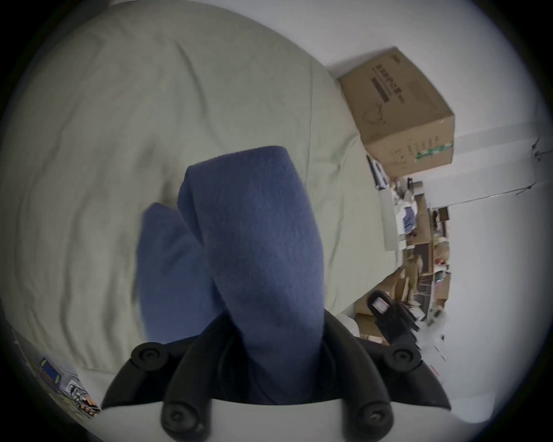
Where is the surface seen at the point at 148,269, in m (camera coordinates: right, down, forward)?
(-0.132, 0.049, 0.130)

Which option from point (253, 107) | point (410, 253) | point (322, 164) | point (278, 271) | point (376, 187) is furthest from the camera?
point (410, 253)

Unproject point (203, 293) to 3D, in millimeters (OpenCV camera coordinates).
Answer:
(-82, 80, 160)

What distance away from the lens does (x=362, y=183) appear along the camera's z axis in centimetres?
51.2

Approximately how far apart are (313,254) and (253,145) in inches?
9.06

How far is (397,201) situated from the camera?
0.614 meters

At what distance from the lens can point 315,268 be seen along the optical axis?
60 millimetres

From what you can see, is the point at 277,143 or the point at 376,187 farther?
the point at 376,187

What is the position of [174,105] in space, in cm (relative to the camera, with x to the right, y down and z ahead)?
(-14.5, -16.5, 16.3)

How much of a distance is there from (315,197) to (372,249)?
33.2 cm

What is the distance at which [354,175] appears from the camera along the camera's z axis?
477 millimetres

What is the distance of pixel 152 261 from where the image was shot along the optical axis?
5.26 inches

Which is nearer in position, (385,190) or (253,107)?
(253,107)

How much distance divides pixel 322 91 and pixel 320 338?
719 mm

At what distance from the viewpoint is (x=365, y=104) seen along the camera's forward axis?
62.1 centimetres

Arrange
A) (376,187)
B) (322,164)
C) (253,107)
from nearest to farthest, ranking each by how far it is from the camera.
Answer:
(253,107) → (322,164) → (376,187)

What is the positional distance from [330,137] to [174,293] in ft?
1.639

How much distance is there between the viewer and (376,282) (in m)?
0.497

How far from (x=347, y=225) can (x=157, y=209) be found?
1.284 ft

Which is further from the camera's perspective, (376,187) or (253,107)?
(376,187)

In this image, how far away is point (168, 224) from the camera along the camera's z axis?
148 mm

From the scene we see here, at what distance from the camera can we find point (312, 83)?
0.448 meters

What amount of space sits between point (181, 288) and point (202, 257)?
42mm
